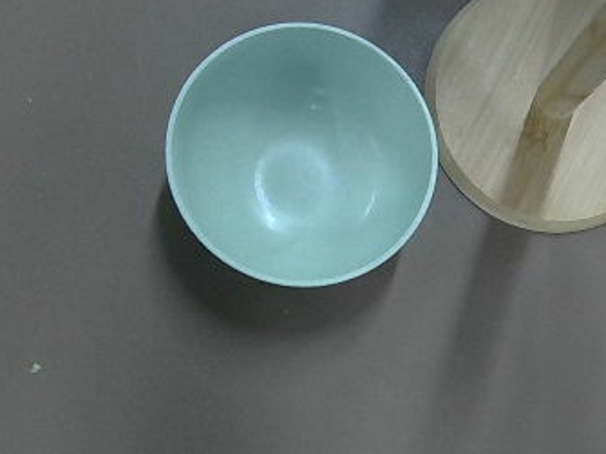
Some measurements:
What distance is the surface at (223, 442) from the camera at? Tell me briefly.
Roughly 17.8 inches from the viewpoint.
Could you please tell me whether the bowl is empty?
Yes, it is empty.
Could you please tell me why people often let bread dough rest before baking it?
Resting gives the yeast time to make gas, which helps the dough rise and makes the bread lighter.
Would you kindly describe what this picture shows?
A pale green bowl sits on a plain grey surface, beside a round, light wooden object with a post that is partly out of view.
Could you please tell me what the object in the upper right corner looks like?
A round wooden piece with an upright post
